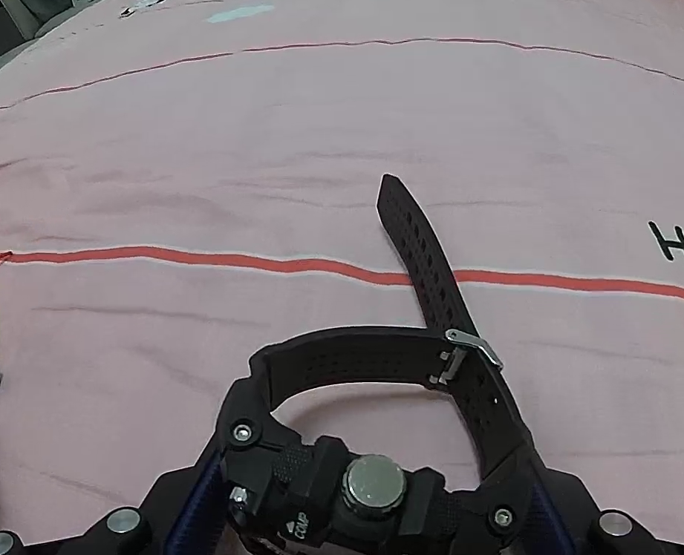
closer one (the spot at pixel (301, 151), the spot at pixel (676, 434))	the spot at pixel (676, 434)
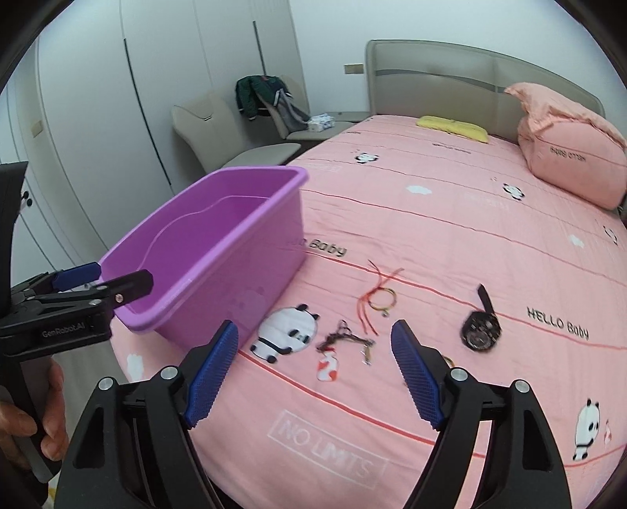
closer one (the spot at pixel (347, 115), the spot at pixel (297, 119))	the spot at pixel (297, 119)
